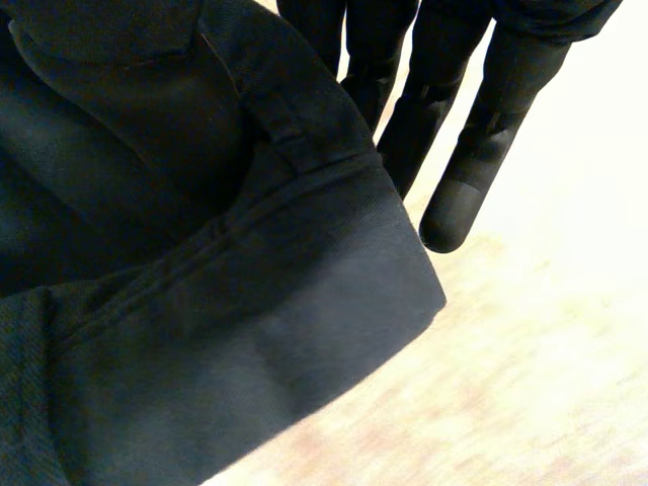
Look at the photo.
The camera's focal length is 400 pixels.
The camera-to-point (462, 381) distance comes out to 0.59m.
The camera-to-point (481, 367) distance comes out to 0.59m.
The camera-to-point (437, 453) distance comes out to 0.58m.
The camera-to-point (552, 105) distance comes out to 0.64m.
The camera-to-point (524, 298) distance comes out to 0.60m.
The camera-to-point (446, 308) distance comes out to 0.61m.
